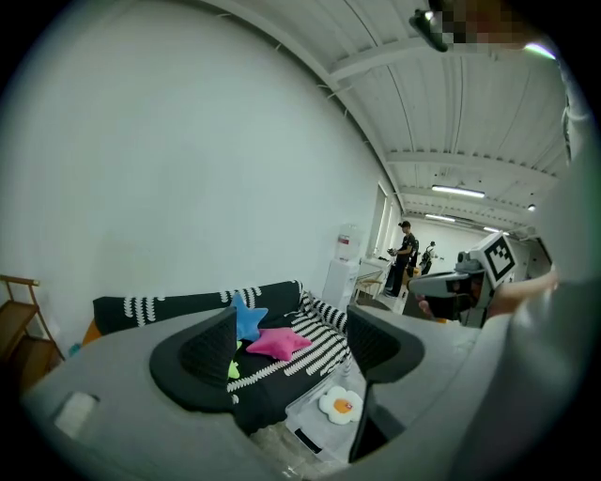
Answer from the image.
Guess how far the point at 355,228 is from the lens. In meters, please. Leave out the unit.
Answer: 1.715
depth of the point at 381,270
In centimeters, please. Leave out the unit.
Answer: 240.5
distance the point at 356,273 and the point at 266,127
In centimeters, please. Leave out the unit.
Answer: 188.2
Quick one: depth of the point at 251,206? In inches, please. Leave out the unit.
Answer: 37.0
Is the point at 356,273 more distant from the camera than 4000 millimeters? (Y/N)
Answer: N.
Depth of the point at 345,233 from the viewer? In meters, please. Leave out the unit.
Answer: 1.783
